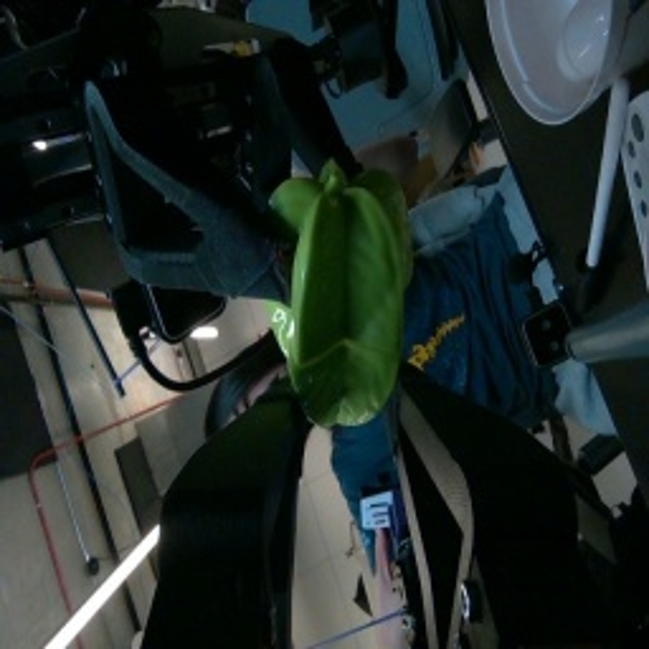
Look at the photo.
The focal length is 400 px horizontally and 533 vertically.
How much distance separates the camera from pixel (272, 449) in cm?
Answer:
8.7 cm
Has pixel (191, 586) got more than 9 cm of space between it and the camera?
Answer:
No
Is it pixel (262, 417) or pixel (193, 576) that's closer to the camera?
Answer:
Pixel (193, 576)
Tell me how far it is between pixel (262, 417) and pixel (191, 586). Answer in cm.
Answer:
3.5 cm
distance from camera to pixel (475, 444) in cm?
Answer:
8.2 cm
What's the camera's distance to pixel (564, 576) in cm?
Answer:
6.8 cm
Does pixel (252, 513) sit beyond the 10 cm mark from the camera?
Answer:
No
